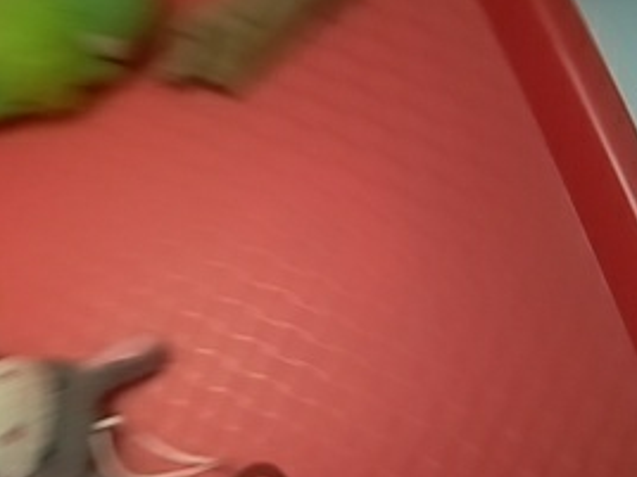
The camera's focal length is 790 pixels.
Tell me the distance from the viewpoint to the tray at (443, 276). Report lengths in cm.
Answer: It's roughly 24.7 cm from the lens.
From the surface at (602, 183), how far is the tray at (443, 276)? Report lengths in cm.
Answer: approx 5.1 cm
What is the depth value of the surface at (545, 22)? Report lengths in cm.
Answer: 25.3 cm.
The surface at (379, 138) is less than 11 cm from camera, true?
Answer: no
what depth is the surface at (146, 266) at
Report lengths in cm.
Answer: It's about 24.1 cm away.
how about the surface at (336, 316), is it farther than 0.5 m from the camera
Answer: no
